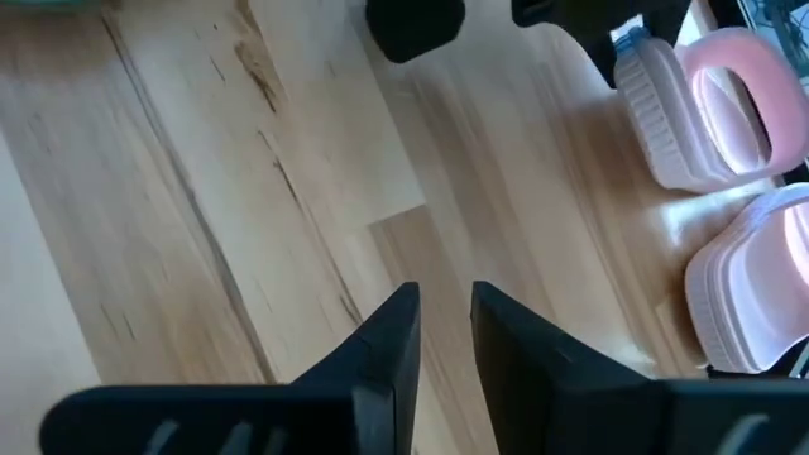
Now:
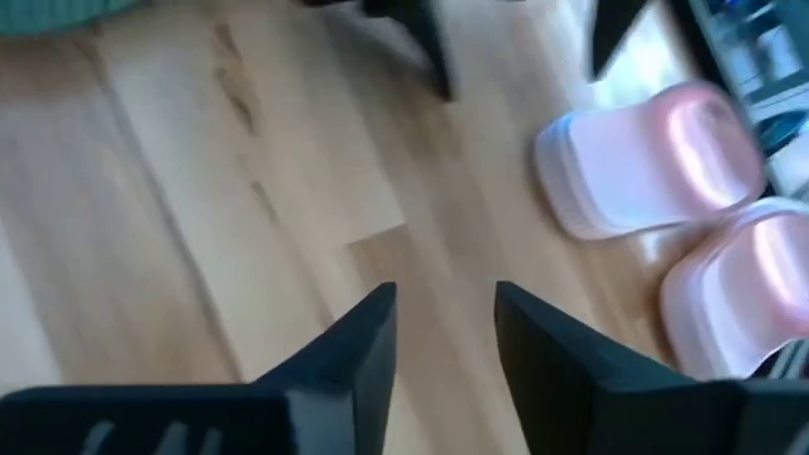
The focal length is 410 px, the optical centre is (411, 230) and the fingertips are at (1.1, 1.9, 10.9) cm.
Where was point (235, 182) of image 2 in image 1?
[257, 161]
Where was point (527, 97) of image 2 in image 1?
[552, 76]
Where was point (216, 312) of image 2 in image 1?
[238, 294]
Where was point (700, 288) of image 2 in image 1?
[725, 276]
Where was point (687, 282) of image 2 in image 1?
[711, 269]
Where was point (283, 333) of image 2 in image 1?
[304, 313]
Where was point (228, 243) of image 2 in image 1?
[249, 222]
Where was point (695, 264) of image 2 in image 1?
[720, 251]
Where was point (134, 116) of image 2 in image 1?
[154, 91]
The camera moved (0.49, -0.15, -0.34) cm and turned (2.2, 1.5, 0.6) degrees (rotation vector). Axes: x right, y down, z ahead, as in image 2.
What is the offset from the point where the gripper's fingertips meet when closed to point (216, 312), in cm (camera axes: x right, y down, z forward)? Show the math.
In image 1: (238, 294)
Lens distortion: small
Corrected for the turn = (238, 294) rotated by (-2.2, -1.5, -0.6) degrees = (225, 313)
Parallax in x = 225 - 216 = 9 px, too small to triangulate
Estimated depth ~ 14.4 cm
Right of the camera = (x - centre x) * depth / focal length = (216 - 411) * 14.4 / 410 = -6.8 cm
Down from the camera = (y - centre y) * depth / focal length = (312 - 230) * 14.4 / 410 = 2.9 cm
From the fingertips = (right, down, depth) - fingertips = (-6.8, 2.9, 14.4) - (1.1, 1.9, 10.9) = (-7.9, 1.0, 3.5) cm
If I closed now, would that point be between the fingertips? no
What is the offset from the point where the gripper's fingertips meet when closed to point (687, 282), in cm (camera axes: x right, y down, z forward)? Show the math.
In image 1: (711, 269)
Lens distortion: small
Corrected for the turn = (711, 269) rotated by (-2.2, -1.5, -0.6) degrees = (696, 281)
Parallax in x = 696 - 687 = 9 px, too small to triangulate
Estimated depth ~ 27.8 cm
Right of the camera ~ 18.9 cm
Down from the camera ~ 3.6 cm
From the fingertips = (right, down, depth) - fingertips = (18.9, 3.6, 27.8) - (1.1, 1.9, 10.9) = (17.8, 1.7, 16.9) cm
If I closed now, would that point be between the fingertips? no
